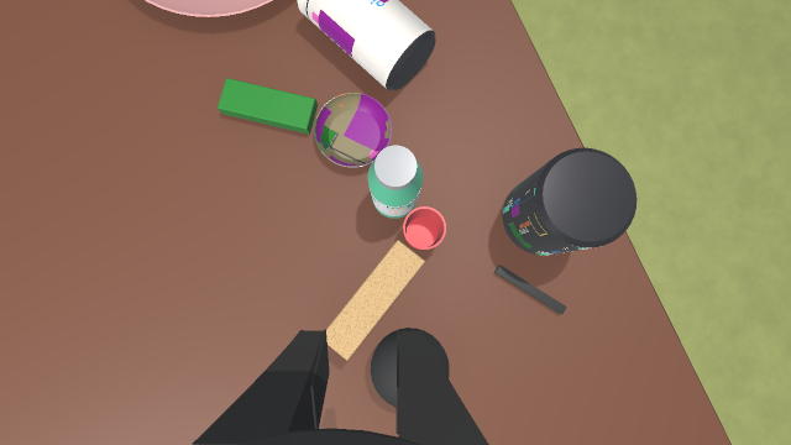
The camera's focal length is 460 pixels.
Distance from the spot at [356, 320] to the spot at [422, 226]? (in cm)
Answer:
roughly 11.5 centimetres
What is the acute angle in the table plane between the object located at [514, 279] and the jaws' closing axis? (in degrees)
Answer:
roughly 32 degrees
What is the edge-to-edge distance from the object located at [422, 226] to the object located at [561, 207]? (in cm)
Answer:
roughly 5.9 centimetres
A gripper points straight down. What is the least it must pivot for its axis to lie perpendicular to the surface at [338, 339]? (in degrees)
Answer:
roughly 0 degrees
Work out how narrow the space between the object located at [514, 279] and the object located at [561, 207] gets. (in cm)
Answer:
roughly 2.4 centimetres
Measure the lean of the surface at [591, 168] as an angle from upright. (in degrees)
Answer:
roughly 90 degrees
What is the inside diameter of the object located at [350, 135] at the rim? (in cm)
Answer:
roughly 7.1 centimetres
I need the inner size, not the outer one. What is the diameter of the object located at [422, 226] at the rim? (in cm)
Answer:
roughly 3.4 centimetres
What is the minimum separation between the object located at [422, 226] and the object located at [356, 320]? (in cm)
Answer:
roughly 0.5 centimetres
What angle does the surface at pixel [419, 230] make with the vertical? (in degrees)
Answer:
roughly 90 degrees
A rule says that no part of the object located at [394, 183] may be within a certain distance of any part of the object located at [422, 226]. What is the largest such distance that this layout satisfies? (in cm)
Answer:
roughly 0.3 centimetres
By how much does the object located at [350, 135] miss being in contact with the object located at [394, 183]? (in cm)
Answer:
roughly 1.4 centimetres
